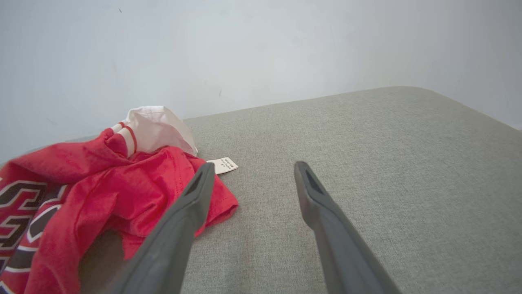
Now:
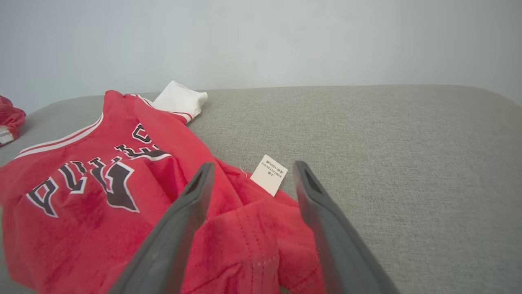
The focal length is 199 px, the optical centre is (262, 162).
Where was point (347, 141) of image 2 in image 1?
[304, 139]
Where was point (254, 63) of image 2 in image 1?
[219, 92]
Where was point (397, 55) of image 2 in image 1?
[339, 71]
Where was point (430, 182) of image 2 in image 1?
[372, 157]
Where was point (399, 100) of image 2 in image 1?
[343, 103]
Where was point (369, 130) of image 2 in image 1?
[320, 128]
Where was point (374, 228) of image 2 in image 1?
[332, 197]
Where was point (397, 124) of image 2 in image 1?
[342, 121]
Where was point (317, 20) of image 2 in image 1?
[268, 51]
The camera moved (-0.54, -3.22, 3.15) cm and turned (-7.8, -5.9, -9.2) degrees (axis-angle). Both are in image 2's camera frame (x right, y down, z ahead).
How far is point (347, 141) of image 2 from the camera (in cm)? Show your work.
Same point in image 1: (304, 139)
Lens distortion: small
Without the rotation = (304, 139) rotated by (7.8, 5.9, 9.2) degrees = (333, 119)
Parallax in y = 119 - 141 = -22 px
Pixels from centre = 119 - 162 = -43 px
Depth = (focal length · move down - pixels from centre · move ahead) / parallax = (199 · (-3.22) - (-43) · 3.15) / (-22) = (-640.78 - (-135.45)) / (-22) = -505.33 / (-22) = 23.0 cm
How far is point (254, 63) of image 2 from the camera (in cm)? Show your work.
Same point in image 1: (219, 92)
Lens distortion: small
Without the rotation = (219, 92) rotated by (7.8, 5.9, 9.2) degrees = (252, 56)
Parallax in y = 56 - 63 = -7 px, too small to triangulate
Estimated depth ≈ 52.8 cm
